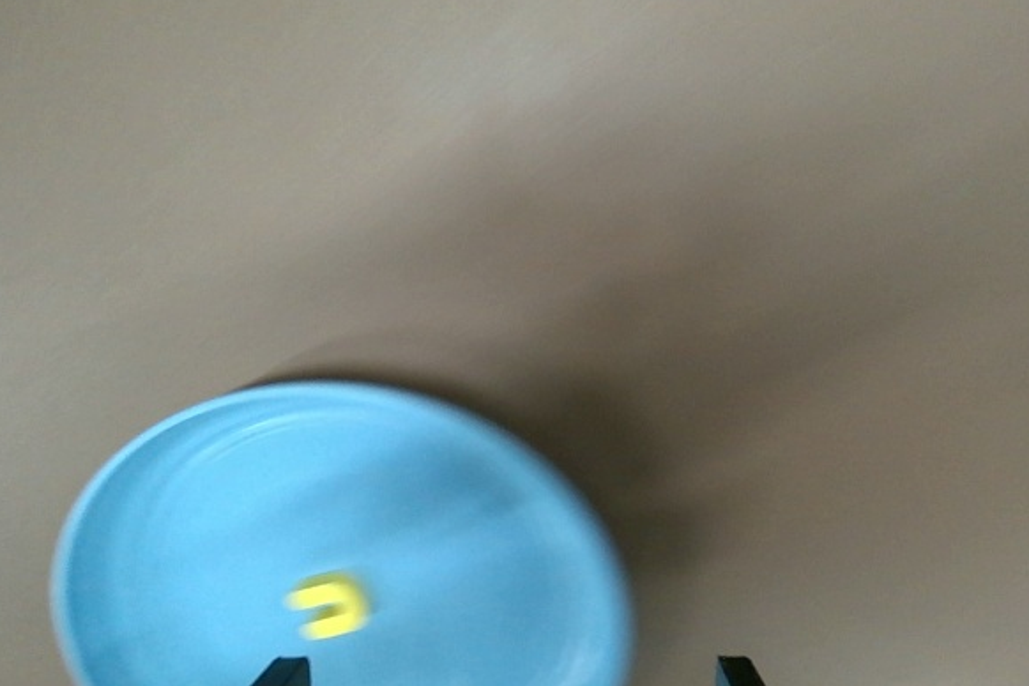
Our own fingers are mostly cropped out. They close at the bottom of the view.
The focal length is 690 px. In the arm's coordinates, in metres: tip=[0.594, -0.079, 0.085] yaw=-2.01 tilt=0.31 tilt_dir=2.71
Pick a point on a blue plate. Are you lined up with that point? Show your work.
Blue plate: pixel (501, 511)
Spot straight below the gripper: (526, 506)
Gap right in the image ≈ -0.010 m
Gap up in the image ≈ -0.005 m
Image right, in the arm's axes = (cos(yaw), sin(yaw)) = (cos(-2.01), sin(-2.01)) = (-0.425, -0.905)
Image up, in the arm's axes = (-sin(yaw), cos(yaw)) = (0.905, -0.425)
Move = gap right × image right + gap up × image up = -0.010 × (-0.425, -0.905) + (-0.005) × (0.905, -0.425) = (0.000, 0.011) m
Goal = tip + move = (0.594, -0.079) + (0.000, 0.011) = (0.594, -0.068) m
Distance to move = √(0.000² + 0.011²) = 0.011 m
Lined up (within 0.02 m)? 0.011 < 0.02, so yes
